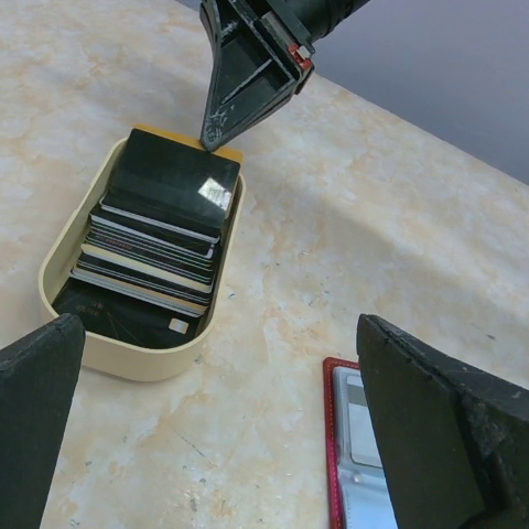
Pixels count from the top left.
For the fingertips to be even with the tan tray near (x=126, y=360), the arm must advance 0.044 m.
Laterally, the tan tray lies away from the gripper tips by 0.049 m to the left.
